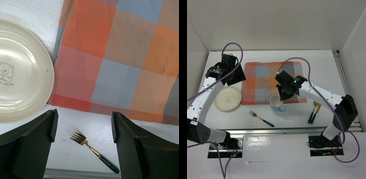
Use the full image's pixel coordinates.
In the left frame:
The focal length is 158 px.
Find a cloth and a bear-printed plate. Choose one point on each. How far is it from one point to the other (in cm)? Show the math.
Cloth: at (134, 60), depth ≈ 36.4 cm
Bear-printed plate: at (4, 70), depth ≈ 31.5 cm
Gap across the image ≈ 27.8 cm
Depth gap = 36.4 − 31.5 = 4.9 cm
Distance = √(gap across the image² + depth gap²) = √(27.8² + 4.9²) = 28.2 cm
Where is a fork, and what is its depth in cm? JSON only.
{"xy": [92, 149], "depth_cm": 40.8}
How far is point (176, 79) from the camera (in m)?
0.401
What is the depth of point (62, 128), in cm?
37.6
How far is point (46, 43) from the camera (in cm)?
31.9
